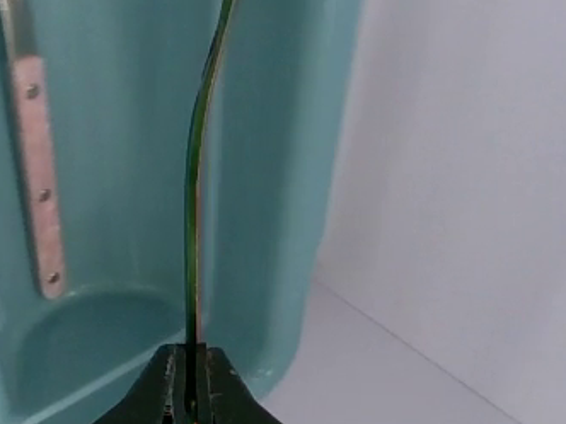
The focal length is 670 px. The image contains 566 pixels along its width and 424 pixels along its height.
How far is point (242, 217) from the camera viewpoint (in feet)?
0.902

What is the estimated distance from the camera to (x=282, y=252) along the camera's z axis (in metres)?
0.273

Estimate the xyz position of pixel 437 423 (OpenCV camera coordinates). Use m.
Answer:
(0.088, 0.122, 0.393)

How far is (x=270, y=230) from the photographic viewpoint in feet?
0.886

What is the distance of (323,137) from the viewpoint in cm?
24.9

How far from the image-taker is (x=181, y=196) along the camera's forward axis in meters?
0.291

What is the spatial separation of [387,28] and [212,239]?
7.00 inches

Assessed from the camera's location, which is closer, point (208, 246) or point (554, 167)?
point (208, 246)

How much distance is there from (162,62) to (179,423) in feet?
0.622

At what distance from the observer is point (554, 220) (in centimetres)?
35.9

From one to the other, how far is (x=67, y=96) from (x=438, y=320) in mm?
269

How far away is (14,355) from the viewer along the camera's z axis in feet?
0.922

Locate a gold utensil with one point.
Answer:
(195,148)

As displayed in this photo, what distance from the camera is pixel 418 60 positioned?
1.272 feet

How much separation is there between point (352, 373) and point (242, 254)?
0.539 ft

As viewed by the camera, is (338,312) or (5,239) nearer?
(5,239)

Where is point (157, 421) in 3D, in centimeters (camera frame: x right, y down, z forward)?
(-1.8, 3.0, 9.3)

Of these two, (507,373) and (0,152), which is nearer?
(0,152)
